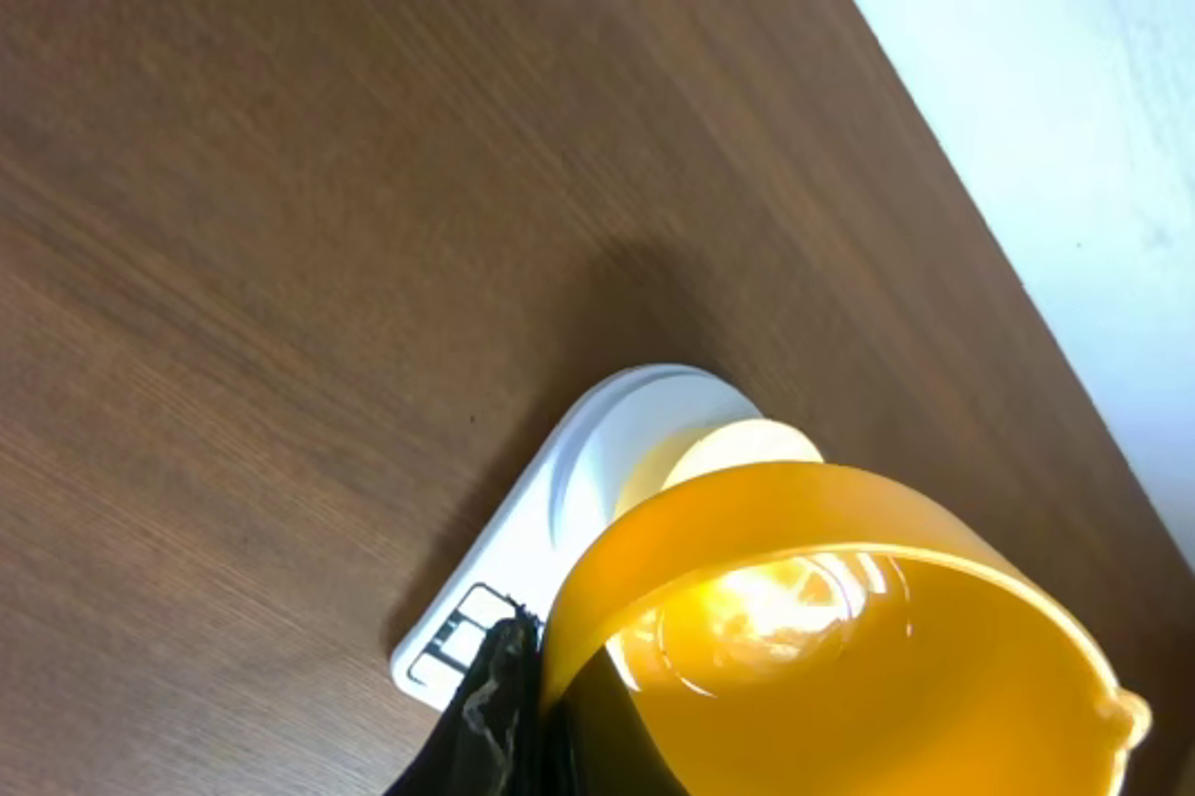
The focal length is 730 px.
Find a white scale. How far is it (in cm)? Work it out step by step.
Pixel: (654, 402)
Edge pixels: (390, 670), (707, 373)
Size in the image = sqrt((707 - 390)^2 + (670 - 373)^2) = 434 px
Actual size ≈ 21.3 cm
Distance from the camera = focal length * actual size / size in the image = 730 * 21.3 / 434 = 35.8 cm
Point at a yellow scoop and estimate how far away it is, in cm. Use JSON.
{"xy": [857, 667], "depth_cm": 11.2}
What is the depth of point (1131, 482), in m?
0.683
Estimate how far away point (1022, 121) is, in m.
0.457
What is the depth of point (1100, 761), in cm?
9.1
